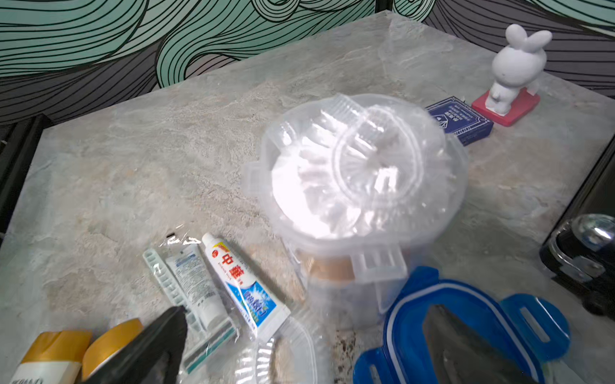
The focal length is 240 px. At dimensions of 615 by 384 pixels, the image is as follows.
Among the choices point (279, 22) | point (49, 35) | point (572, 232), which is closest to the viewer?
point (572, 232)

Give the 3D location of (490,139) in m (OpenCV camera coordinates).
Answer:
(0.216, -0.059, 0.292)

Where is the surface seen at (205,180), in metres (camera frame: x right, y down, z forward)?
(-0.122, -0.014, 0.289)

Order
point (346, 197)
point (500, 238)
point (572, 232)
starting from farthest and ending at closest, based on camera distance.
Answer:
point (500, 238) → point (572, 232) → point (346, 197)

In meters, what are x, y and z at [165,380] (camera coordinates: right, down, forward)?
(-0.050, 0.062, 0.087)

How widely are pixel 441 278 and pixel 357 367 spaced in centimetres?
9.5

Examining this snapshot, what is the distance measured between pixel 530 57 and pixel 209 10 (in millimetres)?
492

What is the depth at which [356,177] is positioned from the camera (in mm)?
84

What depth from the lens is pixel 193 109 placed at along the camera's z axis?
384 mm

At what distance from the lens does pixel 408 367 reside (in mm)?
163

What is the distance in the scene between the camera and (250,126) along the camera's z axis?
0.35 m

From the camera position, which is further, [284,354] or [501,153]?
[501,153]

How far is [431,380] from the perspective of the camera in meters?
0.16

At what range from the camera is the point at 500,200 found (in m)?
0.24

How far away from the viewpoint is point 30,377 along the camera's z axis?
17.0 cm

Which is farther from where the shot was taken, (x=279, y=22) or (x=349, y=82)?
(x=279, y=22)

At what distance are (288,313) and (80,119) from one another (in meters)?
0.48

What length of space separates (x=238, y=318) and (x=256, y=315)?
0.058 feet

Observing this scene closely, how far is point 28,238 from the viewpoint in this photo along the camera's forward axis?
26.2cm

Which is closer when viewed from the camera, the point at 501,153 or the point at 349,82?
the point at 501,153

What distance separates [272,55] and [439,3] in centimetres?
33.1

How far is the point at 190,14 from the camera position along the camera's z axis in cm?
43.1

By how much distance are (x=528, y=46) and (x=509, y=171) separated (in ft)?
0.37
